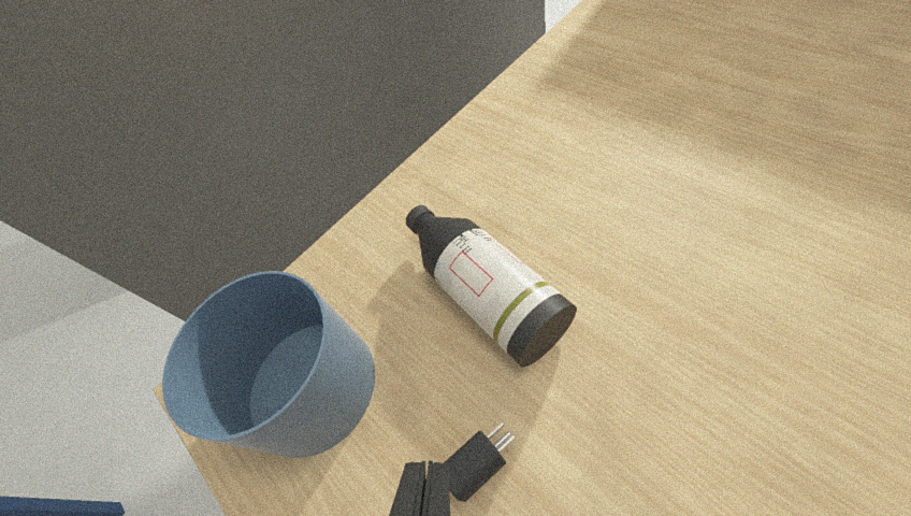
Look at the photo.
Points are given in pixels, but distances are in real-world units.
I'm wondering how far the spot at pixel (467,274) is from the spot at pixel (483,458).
Approximately 0.146 m
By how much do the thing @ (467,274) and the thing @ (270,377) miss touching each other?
Approximately 0.089 m
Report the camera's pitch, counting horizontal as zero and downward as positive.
Approximately 56°
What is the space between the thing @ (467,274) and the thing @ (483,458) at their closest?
Approximately 0.047 m
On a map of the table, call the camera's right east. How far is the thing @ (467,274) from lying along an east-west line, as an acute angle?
Approximately 50°
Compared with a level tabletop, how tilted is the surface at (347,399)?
Approximately 89°
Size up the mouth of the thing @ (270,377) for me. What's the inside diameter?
Approximately 0.129 m
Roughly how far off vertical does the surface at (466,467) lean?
Approximately 90°
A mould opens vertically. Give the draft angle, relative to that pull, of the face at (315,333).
Approximately 90°
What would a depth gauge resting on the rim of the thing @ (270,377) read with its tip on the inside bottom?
Approximately 0.104 m
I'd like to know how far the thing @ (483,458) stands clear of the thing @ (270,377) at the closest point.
Approximately 0.092 m
